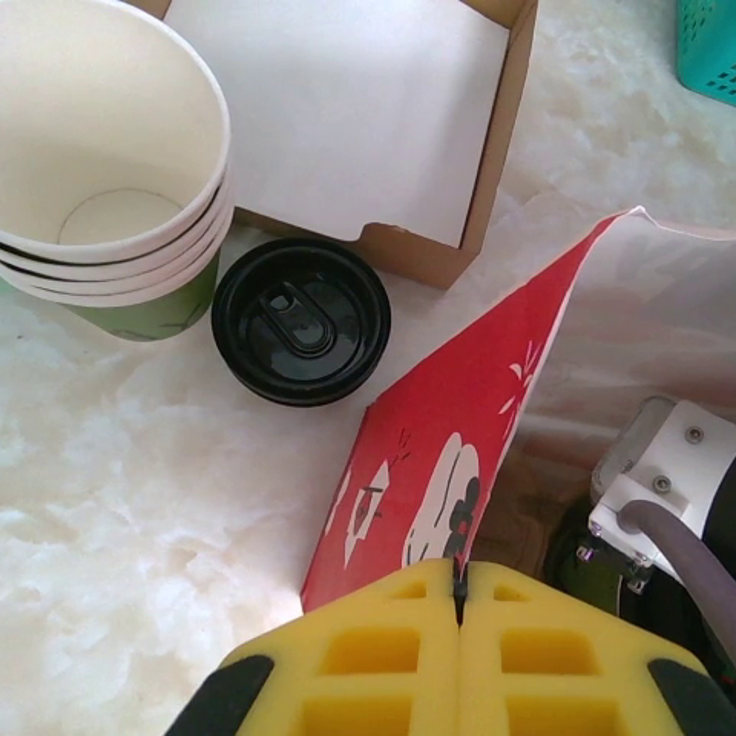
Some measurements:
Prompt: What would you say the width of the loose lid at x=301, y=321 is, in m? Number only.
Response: 0.089

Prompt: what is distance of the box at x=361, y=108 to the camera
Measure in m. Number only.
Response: 0.372

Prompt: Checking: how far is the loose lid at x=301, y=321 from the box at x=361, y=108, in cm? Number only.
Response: 14.6

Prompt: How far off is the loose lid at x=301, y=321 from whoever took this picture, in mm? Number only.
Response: 325

